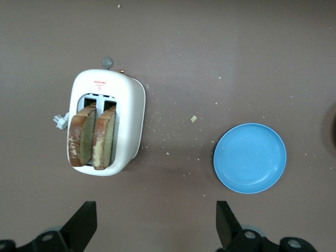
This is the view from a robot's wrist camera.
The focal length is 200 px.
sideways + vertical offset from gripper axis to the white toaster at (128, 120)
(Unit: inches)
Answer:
Left by 2.9 in, then up by 2.2 in.
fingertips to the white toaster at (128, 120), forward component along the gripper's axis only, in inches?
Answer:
10.1 in.
